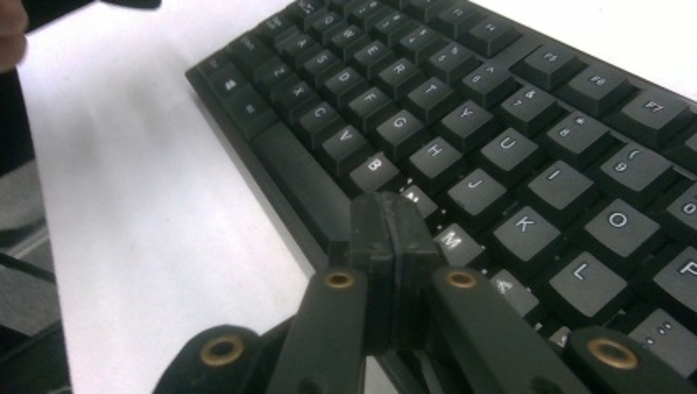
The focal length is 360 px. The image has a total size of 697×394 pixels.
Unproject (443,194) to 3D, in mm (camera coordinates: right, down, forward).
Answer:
(31, -1, 115)

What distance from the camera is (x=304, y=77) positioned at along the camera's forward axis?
0.167m

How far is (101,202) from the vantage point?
17.5cm

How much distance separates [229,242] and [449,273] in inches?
4.07

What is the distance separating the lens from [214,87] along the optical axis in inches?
6.98

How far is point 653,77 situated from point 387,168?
120 mm

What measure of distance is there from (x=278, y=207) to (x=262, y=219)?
0.063 ft

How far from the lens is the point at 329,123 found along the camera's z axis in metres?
0.142

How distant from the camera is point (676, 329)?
8.1 cm

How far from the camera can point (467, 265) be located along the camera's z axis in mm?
101

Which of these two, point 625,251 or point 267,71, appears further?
point 267,71

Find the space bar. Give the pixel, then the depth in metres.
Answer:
(300,173), 0.135 metres

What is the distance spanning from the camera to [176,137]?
0.618 feet

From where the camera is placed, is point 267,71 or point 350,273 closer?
point 350,273

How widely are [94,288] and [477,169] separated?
6.26 inches

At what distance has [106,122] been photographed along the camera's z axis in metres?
0.209

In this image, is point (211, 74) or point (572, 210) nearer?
point (572, 210)

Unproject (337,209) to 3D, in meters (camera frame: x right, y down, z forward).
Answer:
(-0.003, 0.004, 0.123)
